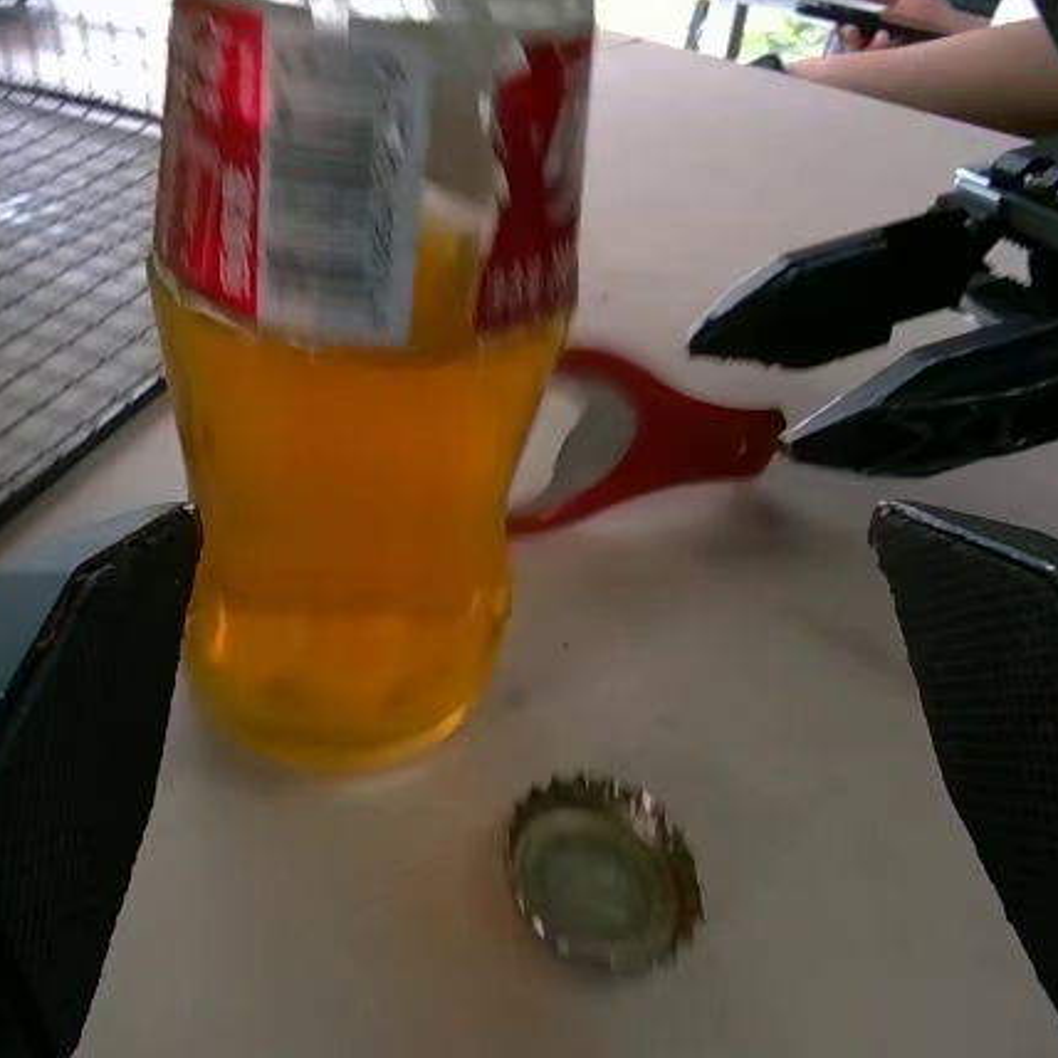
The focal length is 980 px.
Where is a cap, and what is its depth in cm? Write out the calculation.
Location: (599, 871)
Endpoints: (513, 892), (692, 856)
Apparent span = √((692 − 513)² + (892 − 856)²) = 183 px
Physical span ≈ 2.8 cm
Distance = focal length × physical span / apparent span = 980 × 2.8 / 183 = 15.0 cm
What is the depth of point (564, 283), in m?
0.134
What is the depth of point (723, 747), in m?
0.166
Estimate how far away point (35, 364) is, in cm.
24.3
